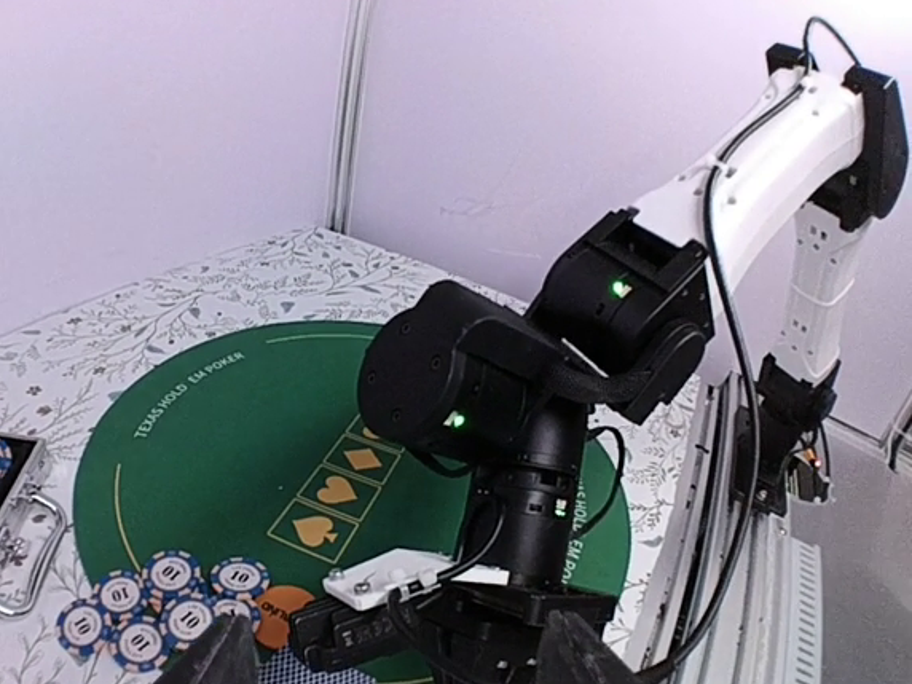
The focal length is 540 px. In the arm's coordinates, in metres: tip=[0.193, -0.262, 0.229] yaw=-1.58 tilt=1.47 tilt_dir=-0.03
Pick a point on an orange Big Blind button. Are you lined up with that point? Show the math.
Orange Big Blind button: pixel (283, 593)
Where the gripper would land, going straight down: below the image
Error right in the image ≈ -0.044 m
Error up in the image ≈ 0.152 m
Image right, in the arm's axes = (cos(yaw), sin(yaw)) = (cos(-1.58), sin(-1.58)) = (-0.009, -1.000)
Image up, in the arm's axes = (-sin(yaw), cos(yaw)) = (1.000, -0.009)
Move = error right × image right + error up × image up = -0.044 × (-0.009, -1.000) + 0.152 × (1.000, -0.009) = (0.152, 0.043) m
Goal = tip + move = (0.193, -0.262) + (0.152, 0.043) = (0.345, -0.219) m
Distance to move = √(0.152² + 0.043²) = 0.158 m
Lined up (within 0.02 m)? 0.158 ≥ 0.02, so no
